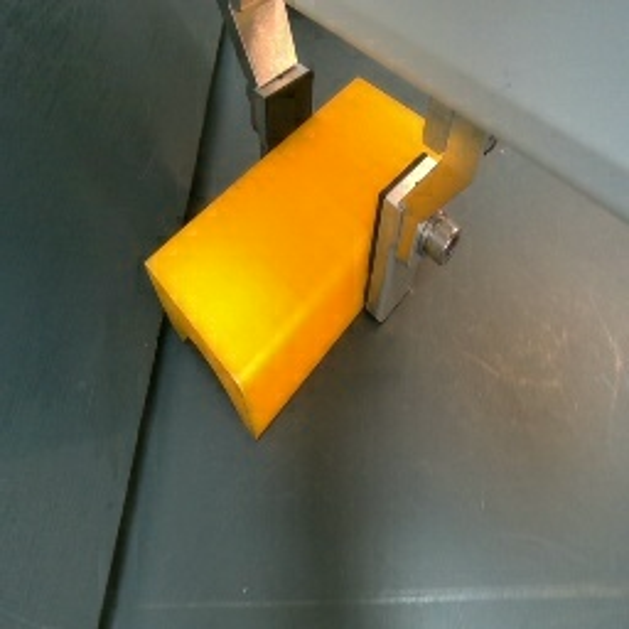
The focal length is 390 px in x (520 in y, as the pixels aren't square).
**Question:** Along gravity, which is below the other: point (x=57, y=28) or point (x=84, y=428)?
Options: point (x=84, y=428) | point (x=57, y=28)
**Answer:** point (x=84, y=428)

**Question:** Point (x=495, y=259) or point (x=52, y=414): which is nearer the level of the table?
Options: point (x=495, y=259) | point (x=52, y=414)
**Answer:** point (x=495, y=259)

